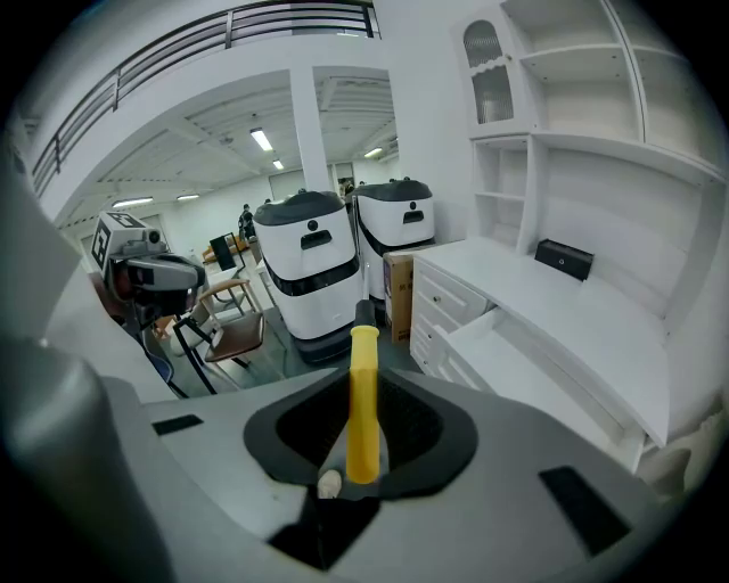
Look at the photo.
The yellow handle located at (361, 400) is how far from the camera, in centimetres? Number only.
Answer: 9.8
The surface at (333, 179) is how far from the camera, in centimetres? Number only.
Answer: 402.2
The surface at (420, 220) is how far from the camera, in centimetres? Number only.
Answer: 106.1
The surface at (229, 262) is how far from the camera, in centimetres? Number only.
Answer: 361.8
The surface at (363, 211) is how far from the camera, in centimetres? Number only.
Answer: 110.1
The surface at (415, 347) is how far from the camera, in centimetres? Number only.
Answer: 97.4
